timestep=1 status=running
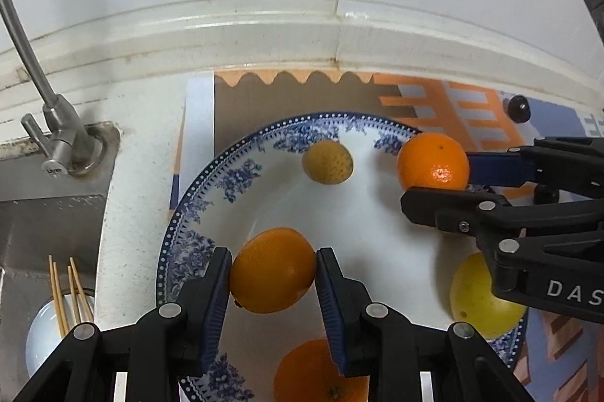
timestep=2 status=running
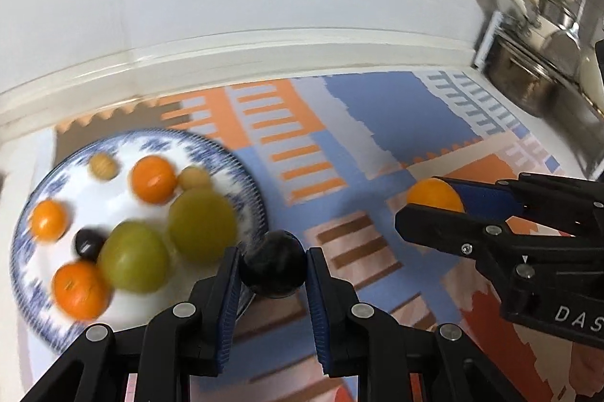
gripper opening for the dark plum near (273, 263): 2.7 centimetres
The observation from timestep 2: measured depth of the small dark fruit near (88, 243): 17.0 centimetres
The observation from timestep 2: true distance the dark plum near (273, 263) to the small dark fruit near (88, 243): 14.0 centimetres
